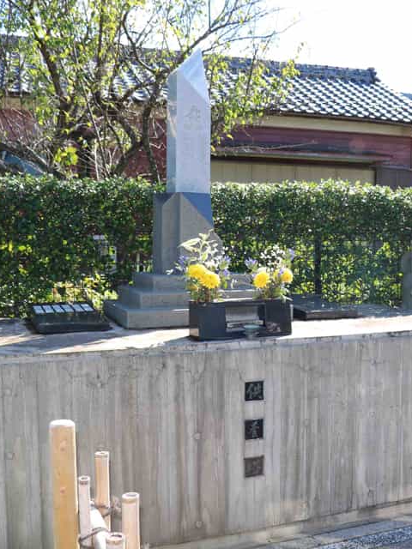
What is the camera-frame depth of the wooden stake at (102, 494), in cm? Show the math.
Edge pixels: (106, 450), (108, 529)
Physical size across the view ~ 26.5 cm
Size in the image = sqrt((108 - 106)**2 + (529 - 450)**2) = 79 px
Focal length ~ 660 px
Distance = focal length * physical size / size in the image = 660 * 26.5 / 79 = 221.4 cm
